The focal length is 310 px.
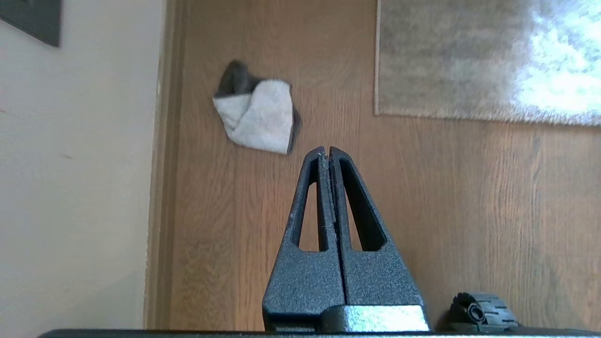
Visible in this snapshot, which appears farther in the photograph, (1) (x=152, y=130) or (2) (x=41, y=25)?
(1) (x=152, y=130)

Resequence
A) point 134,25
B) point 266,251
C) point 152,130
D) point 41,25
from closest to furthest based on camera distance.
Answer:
point 41,25 < point 134,25 < point 152,130 < point 266,251

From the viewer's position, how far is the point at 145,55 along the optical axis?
50.9cm

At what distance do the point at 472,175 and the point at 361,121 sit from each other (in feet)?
0.846

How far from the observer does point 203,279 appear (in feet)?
2.054

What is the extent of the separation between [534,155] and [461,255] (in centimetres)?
26.0

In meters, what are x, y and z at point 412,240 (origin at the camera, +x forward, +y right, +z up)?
(0.633, 0.232, -0.135)

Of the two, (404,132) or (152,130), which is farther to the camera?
(404,132)

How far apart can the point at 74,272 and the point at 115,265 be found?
90 mm

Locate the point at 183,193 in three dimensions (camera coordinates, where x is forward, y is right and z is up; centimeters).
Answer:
(63.0, -24.0, -3.9)

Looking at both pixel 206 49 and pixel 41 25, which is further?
pixel 206 49

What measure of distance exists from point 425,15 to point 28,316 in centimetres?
78.9

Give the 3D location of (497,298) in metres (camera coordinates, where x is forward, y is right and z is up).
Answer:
(0.545, 0.355, -0.222)

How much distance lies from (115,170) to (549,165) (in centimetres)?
81.6

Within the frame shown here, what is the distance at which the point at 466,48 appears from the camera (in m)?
0.633

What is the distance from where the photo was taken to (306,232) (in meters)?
0.628

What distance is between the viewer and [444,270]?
63.1 centimetres

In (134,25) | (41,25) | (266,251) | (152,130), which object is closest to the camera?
(41,25)

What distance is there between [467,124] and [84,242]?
70.0 centimetres

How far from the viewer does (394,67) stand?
633 mm

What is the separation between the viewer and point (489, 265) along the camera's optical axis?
0.631 metres

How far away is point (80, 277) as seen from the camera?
38.6 cm

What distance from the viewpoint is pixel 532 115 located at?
63.1 centimetres
